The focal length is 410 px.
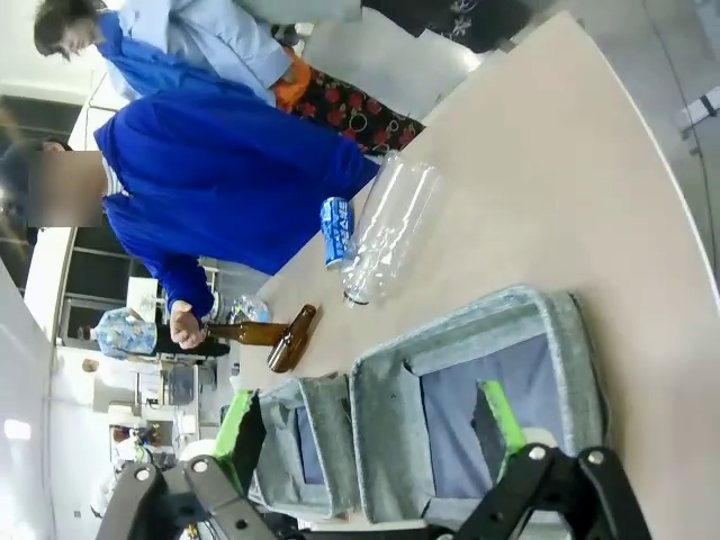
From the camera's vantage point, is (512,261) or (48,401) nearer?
(512,261)

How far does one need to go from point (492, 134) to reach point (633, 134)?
189 millimetres

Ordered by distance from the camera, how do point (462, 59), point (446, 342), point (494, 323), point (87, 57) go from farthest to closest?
1. point (87, 57)
2. point (462, 59)
3. point (446, 342)
4. point (494, 323)

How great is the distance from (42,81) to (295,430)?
17.230 feet

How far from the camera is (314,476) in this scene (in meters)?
0.715

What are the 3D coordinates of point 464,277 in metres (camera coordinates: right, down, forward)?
(0.125, 0.000, 0.476)

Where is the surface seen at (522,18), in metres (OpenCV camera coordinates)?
(0.567, -0.906, 1.134)

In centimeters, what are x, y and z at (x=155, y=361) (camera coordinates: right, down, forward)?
(-231.3, 95.1, 412.6)

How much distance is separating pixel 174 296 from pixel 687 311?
102.8 cm

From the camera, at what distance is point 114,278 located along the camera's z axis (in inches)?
200.71

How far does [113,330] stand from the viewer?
3535 mm

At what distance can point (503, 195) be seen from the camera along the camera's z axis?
0.436 meters

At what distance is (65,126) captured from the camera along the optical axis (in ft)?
12.415

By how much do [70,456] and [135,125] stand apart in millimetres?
5520

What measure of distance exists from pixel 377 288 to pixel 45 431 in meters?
5.809

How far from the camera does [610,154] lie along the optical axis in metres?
0.322

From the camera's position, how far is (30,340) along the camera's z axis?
141.39 inches

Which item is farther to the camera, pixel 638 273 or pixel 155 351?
pixel 155 351

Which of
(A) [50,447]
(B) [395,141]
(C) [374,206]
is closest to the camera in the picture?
(C) [374,206]

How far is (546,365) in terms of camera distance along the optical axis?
1.160 ft

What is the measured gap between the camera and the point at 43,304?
4.202 metres

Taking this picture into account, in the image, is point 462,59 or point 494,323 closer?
point 494,323

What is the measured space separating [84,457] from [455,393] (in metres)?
5.813
